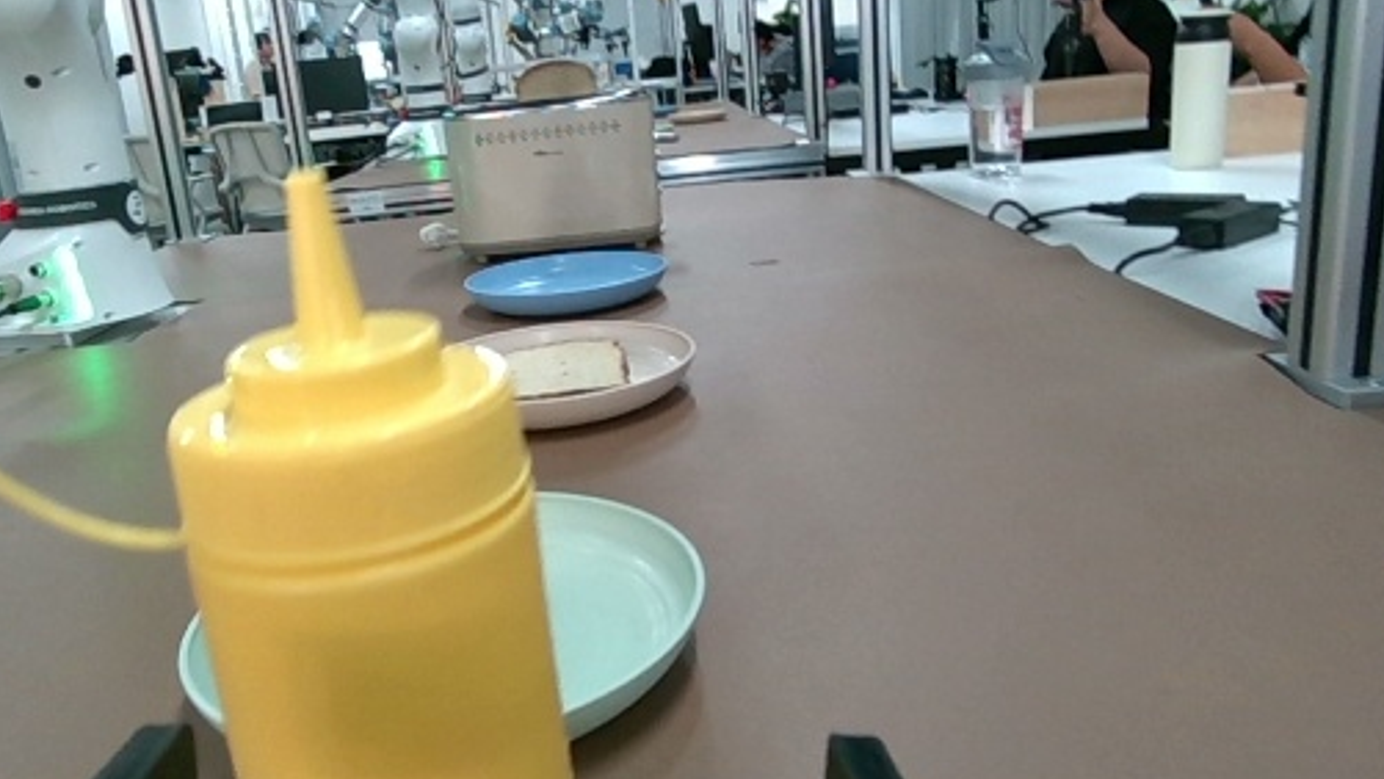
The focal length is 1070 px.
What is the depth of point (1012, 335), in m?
0.770
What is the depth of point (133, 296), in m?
1.125
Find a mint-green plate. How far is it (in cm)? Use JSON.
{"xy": [625, 578], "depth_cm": 44.2}
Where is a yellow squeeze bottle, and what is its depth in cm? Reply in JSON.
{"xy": [354, 487], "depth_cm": 16.5}
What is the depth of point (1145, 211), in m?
1.131
